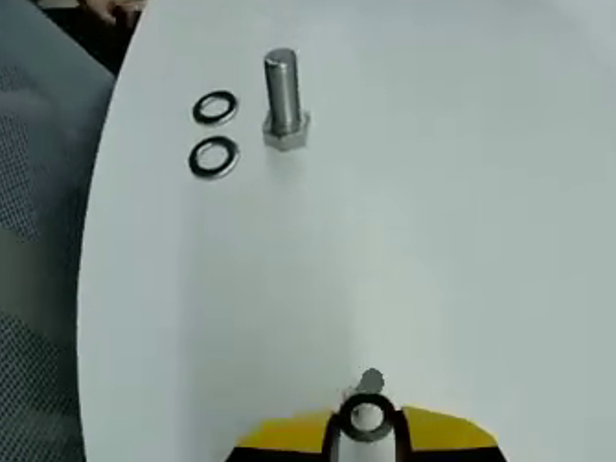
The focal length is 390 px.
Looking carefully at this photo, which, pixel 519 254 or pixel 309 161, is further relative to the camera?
pixel 309 161

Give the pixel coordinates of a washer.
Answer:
[366,420]

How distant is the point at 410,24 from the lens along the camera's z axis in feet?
1.115

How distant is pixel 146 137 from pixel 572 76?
1.323 feet

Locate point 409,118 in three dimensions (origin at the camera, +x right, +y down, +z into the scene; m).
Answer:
(0.074, -0.085, 0.277)

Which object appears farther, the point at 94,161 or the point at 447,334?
the point at 94,161

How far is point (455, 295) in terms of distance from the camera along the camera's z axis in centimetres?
21.2

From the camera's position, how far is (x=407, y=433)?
89 mm

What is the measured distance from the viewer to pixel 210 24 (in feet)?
1.164

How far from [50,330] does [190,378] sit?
0.115 m

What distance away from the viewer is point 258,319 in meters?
0.212

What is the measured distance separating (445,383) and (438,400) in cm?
1.0

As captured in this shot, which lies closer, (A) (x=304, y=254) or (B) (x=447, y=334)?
(B) (x=447, y=334)

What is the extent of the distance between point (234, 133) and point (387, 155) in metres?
0.111

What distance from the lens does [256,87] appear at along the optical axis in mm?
301

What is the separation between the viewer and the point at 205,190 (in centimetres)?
25.5

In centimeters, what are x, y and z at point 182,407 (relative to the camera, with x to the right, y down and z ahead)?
(-7.0, 9.5, 19.0)

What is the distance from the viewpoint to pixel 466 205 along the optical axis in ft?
0.787
